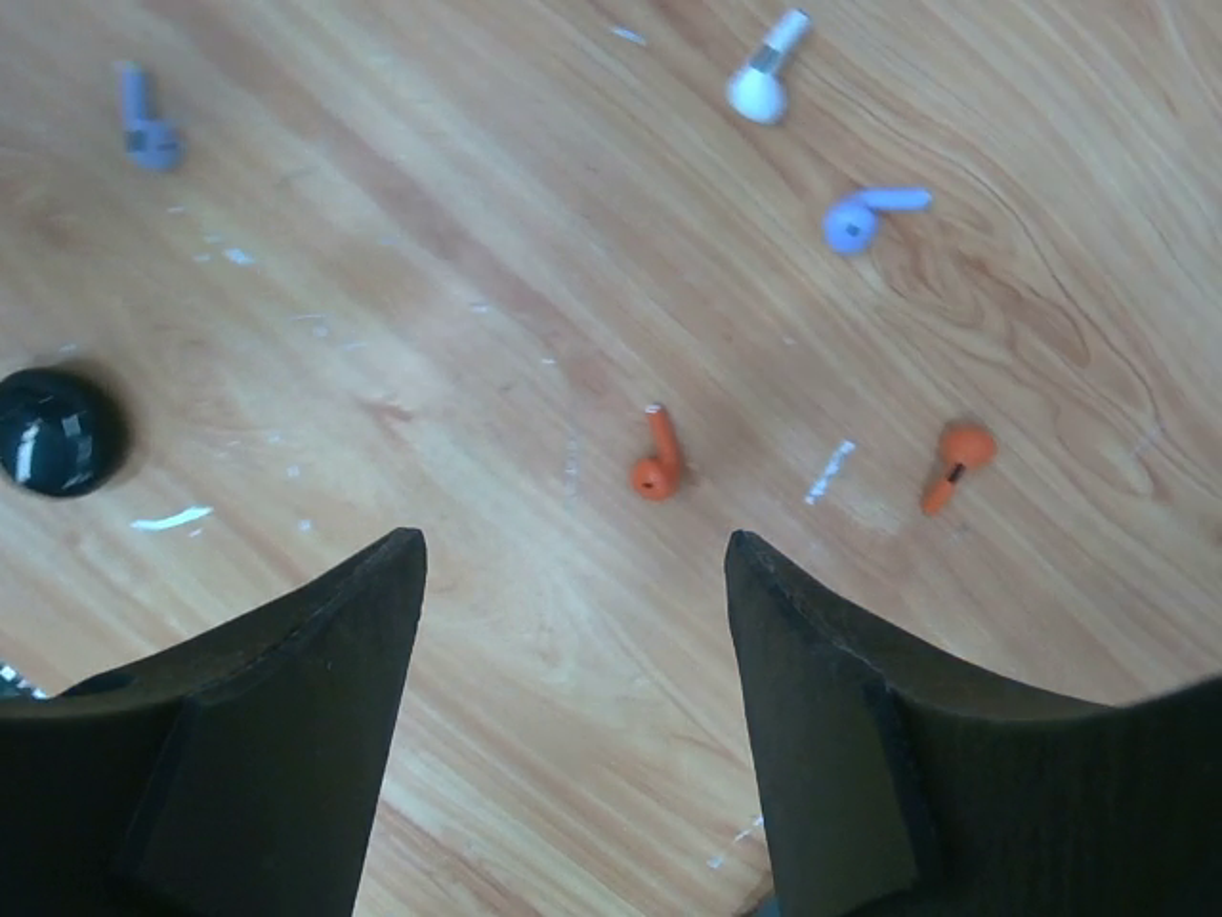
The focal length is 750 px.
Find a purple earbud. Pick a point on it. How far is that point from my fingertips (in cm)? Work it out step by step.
Where the fingertips would meet: pixel (573, 551), depth ~ 14.9 cm
Purple earbud: pixel (155, 148), depth ~ 24.6 cm
Ahead = object depth - fingertip depth = 24.6 - 14.9 = 9.7 cm
Right of the fingertips ~ -14.5 cm
Down from the fingertips ~ -12.2 cm
Straight-line distance = sqrt(ahead**2 + right**2 + down**2) = sqrt(9.7**2 + (-14.5)**2 + (-12.2)**2) = 21.3 cm
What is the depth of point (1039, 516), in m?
0.255
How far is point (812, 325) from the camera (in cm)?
24.6
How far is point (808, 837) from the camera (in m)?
0.092
